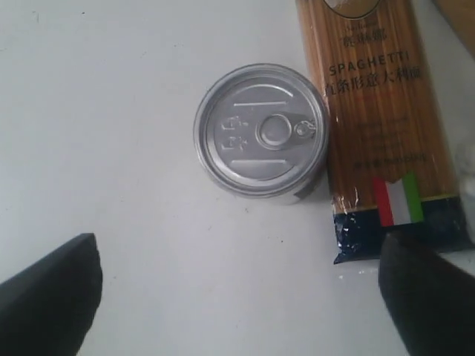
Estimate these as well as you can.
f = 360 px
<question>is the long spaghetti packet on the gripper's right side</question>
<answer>Yes</answer>
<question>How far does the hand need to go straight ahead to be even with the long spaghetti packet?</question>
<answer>Roughly 142 mm</answer>
